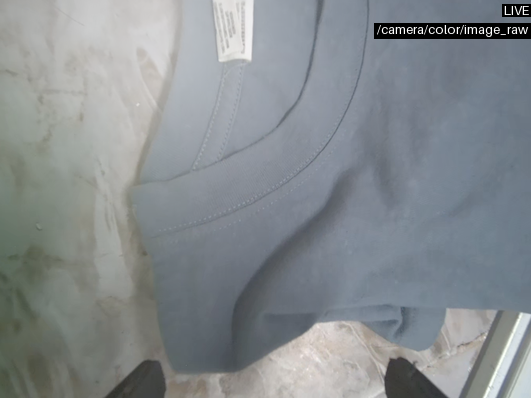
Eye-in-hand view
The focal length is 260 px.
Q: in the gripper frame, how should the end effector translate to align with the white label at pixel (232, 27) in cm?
left by 2.2, up by 10.8
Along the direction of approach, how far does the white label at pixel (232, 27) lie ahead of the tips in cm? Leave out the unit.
9.2
